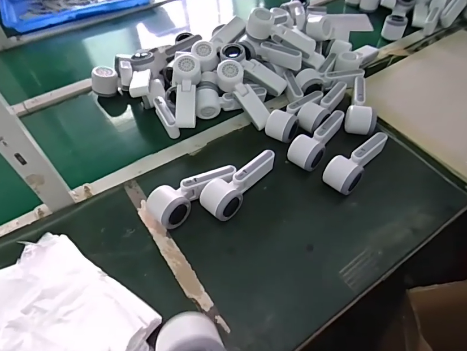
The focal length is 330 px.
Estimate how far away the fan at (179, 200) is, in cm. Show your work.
Edge pixels: (164, 227), (233, 165)
Physical size across the line of sight ~ 16.4 cm
Size in pixels = sqrt((233 - 164)**2 + (227 - 165)**2) = 93 px
Distance from the camera = focal length * physical size / size in pixels = 330 * 16.4 / 93 = 58.2 cm
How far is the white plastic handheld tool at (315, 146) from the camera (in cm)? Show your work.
Edge pixels: (339, 110), (303, 169)
Physical size across the line of sight ~ 13.8 cm
Size in pixels = sqrt((339 - 303)**2 + (169 - 110)**2) = 69 px
Distance from the camera = focal length * physical size / size in pixels = 330 * 13.8 / 69 = 66.0 cm
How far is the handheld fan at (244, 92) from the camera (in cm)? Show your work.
Edge pixels: (221, 61), (261, 129)
Physical size across the line of sight ~ 17.4 cm
Size in pixels = sqrt((261 - 221)**2 + (129 - 61)**2) = 79 px
Distance from the camera = focal length * physical size / size in pixels = 330 * 17.4 / 79 = 72.7 cm
